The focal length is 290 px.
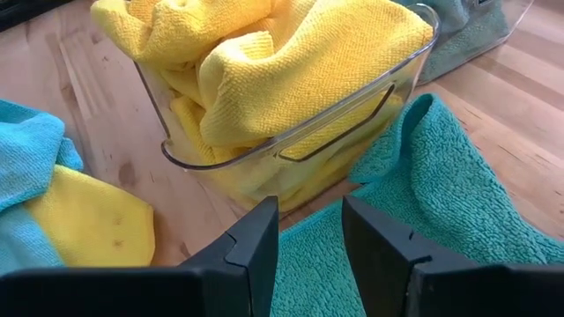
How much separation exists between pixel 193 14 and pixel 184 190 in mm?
149

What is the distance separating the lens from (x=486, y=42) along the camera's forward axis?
27.8 centimetres

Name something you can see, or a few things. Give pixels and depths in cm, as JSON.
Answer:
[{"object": "teal towel", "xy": [441, 185], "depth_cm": 18.8}]

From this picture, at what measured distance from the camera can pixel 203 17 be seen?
16.9cm

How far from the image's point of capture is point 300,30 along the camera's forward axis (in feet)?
0.466

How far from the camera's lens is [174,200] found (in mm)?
254

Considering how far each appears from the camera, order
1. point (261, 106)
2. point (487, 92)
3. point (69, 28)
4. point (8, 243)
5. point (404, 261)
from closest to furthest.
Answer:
point (404, 261), point (261, 106), point (8, 243), point (487, 92), point (69, 28)

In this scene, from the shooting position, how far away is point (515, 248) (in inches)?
6.50

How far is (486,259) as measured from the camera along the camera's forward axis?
0.554 ft

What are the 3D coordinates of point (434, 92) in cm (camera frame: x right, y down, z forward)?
(14.1, -6.5, 27.4)

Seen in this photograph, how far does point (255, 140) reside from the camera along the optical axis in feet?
0.502

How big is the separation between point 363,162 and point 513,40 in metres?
0.237

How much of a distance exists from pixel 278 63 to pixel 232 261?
0.102 metres

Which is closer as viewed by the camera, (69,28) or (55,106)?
(55,106)

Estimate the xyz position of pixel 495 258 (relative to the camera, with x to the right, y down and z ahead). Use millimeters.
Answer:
(122, 57, 167)

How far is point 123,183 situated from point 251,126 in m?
0.193

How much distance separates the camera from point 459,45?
0.265 meters

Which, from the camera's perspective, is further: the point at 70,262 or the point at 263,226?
the point at 70,262
